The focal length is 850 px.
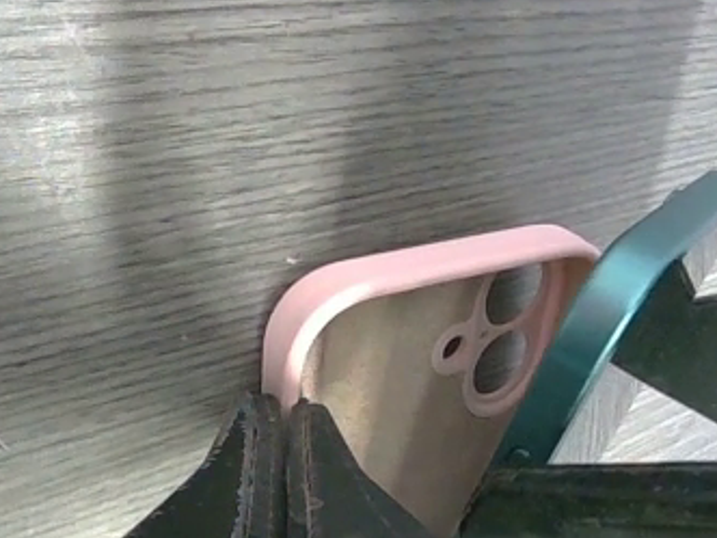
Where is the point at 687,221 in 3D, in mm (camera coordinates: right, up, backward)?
(47, 7, -124)

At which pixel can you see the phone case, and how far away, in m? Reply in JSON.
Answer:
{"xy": [398, 389], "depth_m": 0.170}

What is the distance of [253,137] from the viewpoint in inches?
5.19

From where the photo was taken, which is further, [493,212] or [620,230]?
[620,230]

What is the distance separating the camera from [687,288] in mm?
170

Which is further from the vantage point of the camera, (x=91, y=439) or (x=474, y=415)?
(x=474, y=415)

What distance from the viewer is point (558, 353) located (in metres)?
0.111

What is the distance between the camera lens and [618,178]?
195 millimetres

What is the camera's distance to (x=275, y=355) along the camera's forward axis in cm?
14.5

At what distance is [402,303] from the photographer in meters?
0.161

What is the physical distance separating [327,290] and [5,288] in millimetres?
53

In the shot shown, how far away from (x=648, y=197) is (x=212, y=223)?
0.117 meters

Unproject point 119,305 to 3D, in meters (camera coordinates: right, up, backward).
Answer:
(-0.037, -0.006, -0.128)

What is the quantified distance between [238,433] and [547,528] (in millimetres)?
44

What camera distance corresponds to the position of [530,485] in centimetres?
11.1

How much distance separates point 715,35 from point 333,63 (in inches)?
4.17

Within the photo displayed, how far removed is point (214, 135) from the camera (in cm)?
12.8

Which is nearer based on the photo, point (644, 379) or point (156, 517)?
point (156, 517)
